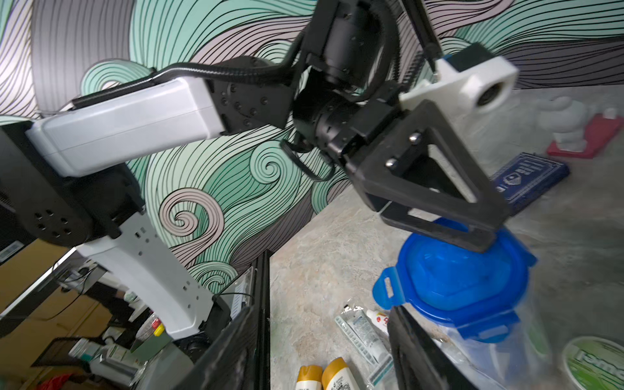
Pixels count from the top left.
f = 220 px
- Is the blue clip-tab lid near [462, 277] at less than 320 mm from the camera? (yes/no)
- yes
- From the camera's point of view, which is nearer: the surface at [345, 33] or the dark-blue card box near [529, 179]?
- the surface at [345, 33]
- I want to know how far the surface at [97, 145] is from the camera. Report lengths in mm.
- approximately 216 mm
